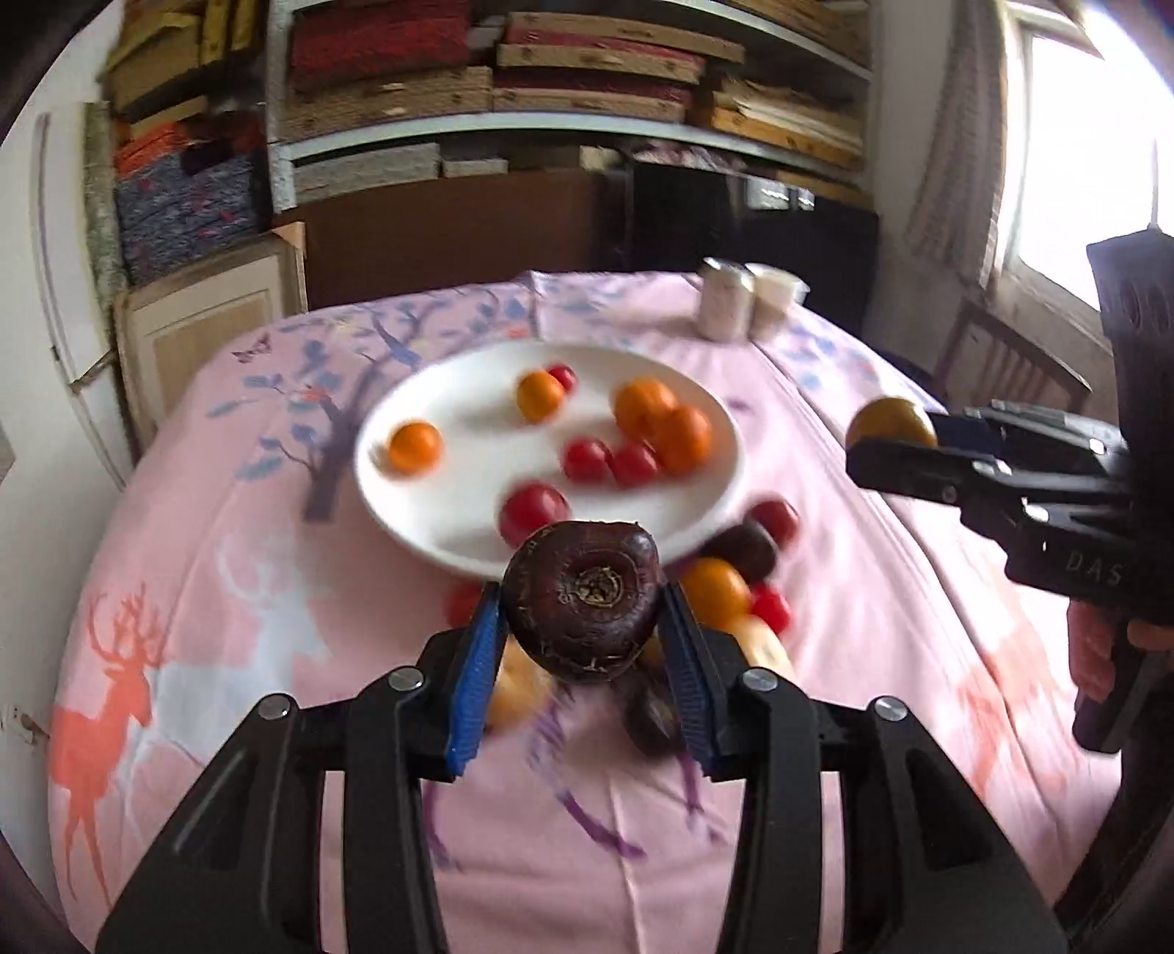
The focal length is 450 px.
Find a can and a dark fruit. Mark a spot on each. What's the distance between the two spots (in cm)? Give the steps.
Can: at (727, 286), depth ≈ 45.1 cm
Dark fruit: at (580, 588), depth ≈ 11.3 cm
Gap in the image plane ≈ 29.5 cm
Depth gap = 45.1 - 11.3 = 33.8 cm
Straight-line distance = sqrt(gap in the image plane^2 + depth gap^2) = sqrt(29.5^2 + 33.8^2) = 44.9 cm
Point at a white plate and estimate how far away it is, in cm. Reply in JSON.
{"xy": [442, 514], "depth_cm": 26.5}
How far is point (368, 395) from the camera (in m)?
0.37
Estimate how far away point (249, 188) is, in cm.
76.9
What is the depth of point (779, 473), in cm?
32.1
